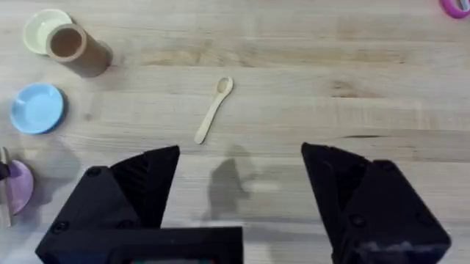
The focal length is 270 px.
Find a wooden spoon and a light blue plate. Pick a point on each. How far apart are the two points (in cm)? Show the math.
Wooden spoon: at (214, 110), depth ≈ 39.4 cm
Light blue plate: at (37, 108), depth ≈ 40.6 cm
Gap across the image ≈ 26.9 cm
Depth gap = 40.6 − 39.4 = 1.2 cm
Distance = √(gap across the image² + depth gap²) = √(26.9² + 1.2²) = 26.9 cm
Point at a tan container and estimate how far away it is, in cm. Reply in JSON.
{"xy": [73, 48], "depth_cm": 38.9}
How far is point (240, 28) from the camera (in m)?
0.42
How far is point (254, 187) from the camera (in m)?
0.37
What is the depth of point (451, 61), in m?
0.40
